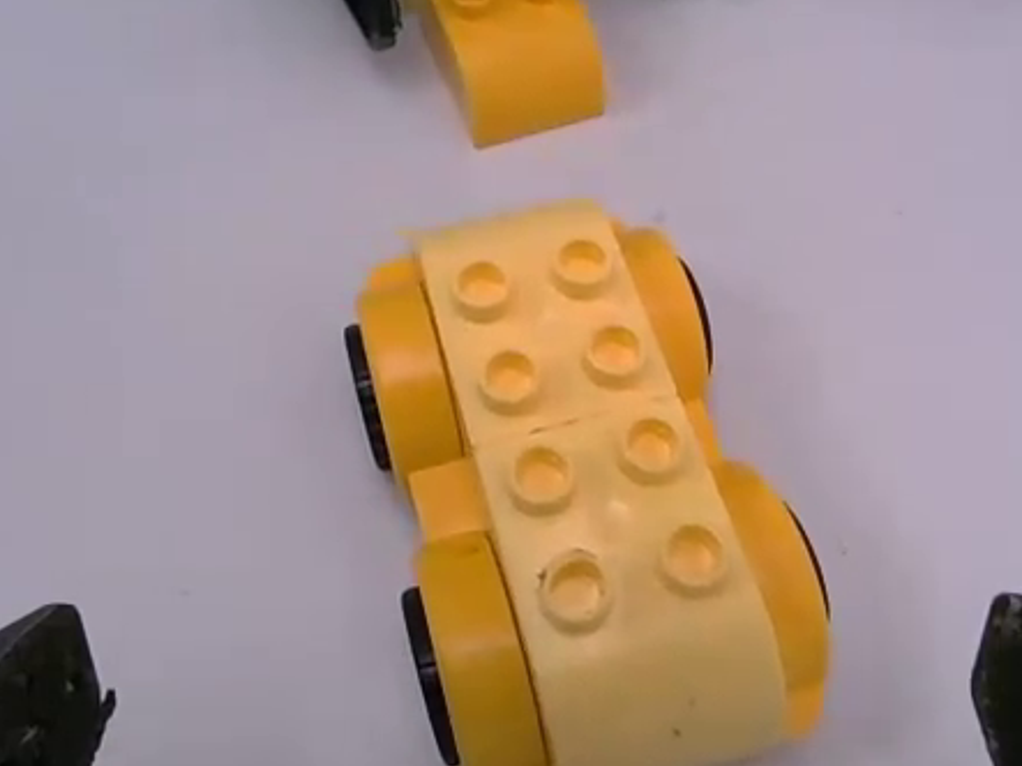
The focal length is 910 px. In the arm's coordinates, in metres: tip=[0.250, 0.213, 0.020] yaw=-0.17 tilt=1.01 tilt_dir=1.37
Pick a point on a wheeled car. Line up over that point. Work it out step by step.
Wheeled car: at (587, 520)
Going straight down, the gripper lands at: (531, 689)
Gap right in the picture ≈ 0.007 m
Gap up in the picture ≈ 0.022 m
Picture right, in the arm's axes = (cos(yaw), sin(yaw)) = (cos(-0.17), sin(-0.17)) = (0.986, -0.169)
Picture up, in the arm's axes = (-sin(yaw), cos(yaw)) = (0.169, 0.986)
Move = gap right × picture right + gap up × picture up = 0.007 × (0.986, -0.169) + 0.022 × (0.169, 0.986) = (0.011, 0.021) m
New position = tip + move = (0.250, 0.213) + (0.011, 0.021) = (0.261, 0.234) m
Distance to move = √(0.011² + 0.021²) = 0.024 m
Lined up before moving (within 0.02 m)? 0.024 ≥ 0.02, so no
